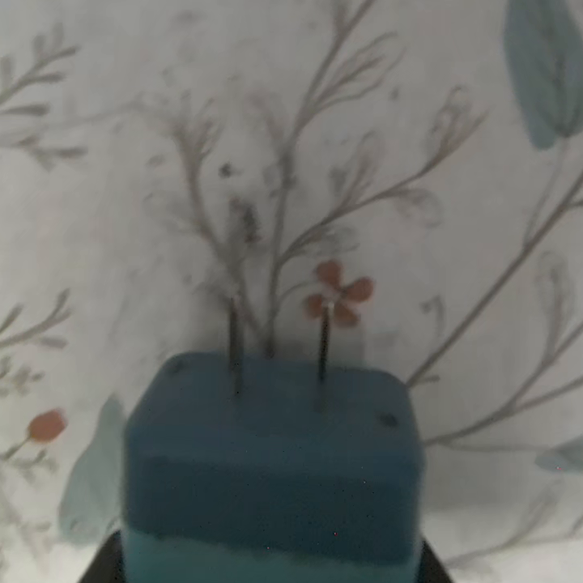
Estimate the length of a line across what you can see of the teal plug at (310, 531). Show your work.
True span: about 4.0 cm
Edge pixels: (122, 501), (420, 549)
Apparent span = sqrt((420 - 122)^2 + (549 - 501)^2) = 302 px
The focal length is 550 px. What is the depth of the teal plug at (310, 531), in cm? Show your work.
Distance = focal length * true span / apparent span = 550 * 4.0 / 302 = 7.3 cm
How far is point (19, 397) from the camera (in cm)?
10.8
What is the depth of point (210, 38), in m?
0.093
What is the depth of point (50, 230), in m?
0.101
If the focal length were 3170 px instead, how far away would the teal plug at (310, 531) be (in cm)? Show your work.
Distance = focal length * true span / apparent span = 3170 * 4.0 / 302 = 42.0 cm
